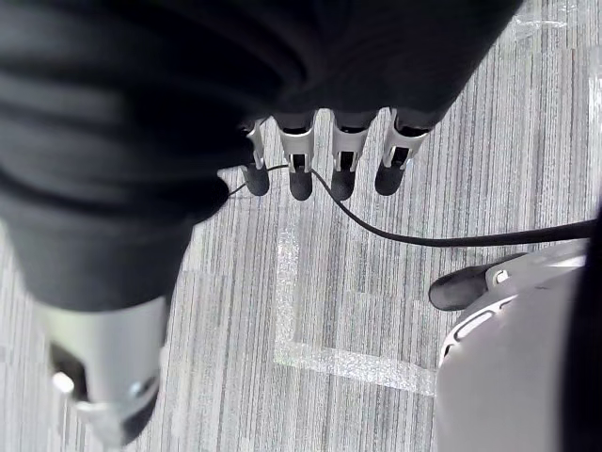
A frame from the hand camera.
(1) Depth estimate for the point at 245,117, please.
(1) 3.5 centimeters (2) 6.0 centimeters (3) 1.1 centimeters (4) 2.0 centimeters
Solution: (2) 6.0 centimeters
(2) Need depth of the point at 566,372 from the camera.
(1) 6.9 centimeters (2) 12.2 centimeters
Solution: (2) 12.2 centimeters
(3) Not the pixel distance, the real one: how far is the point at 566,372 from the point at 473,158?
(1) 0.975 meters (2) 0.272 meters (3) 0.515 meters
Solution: (3) 0.515 meters
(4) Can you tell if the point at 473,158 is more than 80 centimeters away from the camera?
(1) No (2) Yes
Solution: (1) No
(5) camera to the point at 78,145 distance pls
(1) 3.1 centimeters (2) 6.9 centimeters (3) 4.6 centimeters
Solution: (3) 4.6 centimeters
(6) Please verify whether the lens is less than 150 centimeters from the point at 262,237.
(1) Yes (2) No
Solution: (1) Yes
